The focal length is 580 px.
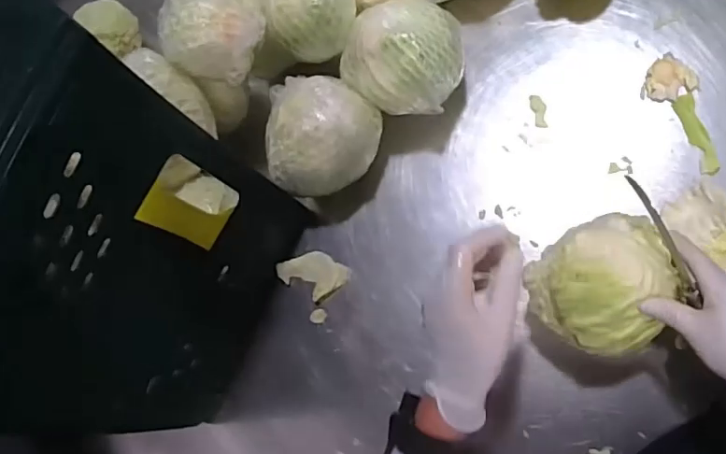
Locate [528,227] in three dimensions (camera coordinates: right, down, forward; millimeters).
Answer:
(169, 1, 572)

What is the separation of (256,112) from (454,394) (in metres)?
0.434

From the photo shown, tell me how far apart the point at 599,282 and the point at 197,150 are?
0.365 m

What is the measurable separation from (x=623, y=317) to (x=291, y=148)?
337 millimetres

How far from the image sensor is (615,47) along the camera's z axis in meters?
0.575

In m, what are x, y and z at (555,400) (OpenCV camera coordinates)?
(0.178, 0.176, 0.529)

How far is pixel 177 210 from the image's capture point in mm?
458

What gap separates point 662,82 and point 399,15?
29.2 centimetres

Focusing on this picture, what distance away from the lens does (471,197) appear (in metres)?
0.604

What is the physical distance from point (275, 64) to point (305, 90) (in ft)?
0.488

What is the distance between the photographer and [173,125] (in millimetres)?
514

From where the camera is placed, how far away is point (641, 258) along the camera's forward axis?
1.372 feet

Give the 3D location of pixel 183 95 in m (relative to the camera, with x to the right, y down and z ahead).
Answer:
(-0.185, -0.121, 0.548)

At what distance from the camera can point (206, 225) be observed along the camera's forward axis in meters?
0.500

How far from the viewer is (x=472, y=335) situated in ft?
1.332

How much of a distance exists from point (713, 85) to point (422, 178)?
1.123ft

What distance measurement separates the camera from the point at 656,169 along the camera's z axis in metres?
0.535

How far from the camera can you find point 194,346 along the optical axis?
56.5 centimetres
